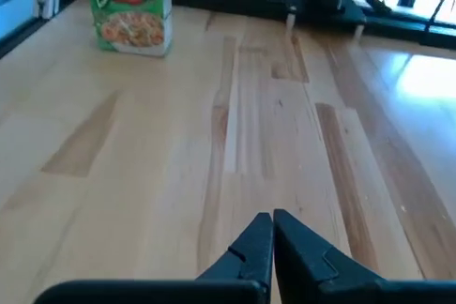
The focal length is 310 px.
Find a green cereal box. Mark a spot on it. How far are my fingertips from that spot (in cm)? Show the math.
Where the fingertips would meet: pixel (275, 220), depth ≈ 10.9 cm
Green cereal box: pixel (133, 24), depth ≈ 31.3 cm
Forward = object depth - fingertip depth = 31.3 - 10.9 = 20.4 cm
Right of the fingertips ≈ -12.6 cm
Down from the fingertips ≈ -16.7 cm
Distance = sqrt(forward^2 + right^2 + down^2) = sqrt(20.4^2 + (-12.6)^2 + (-16.7)^2) = 29.2 cm
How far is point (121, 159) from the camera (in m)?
0.226
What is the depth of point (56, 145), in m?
0.226
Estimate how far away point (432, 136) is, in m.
0.304
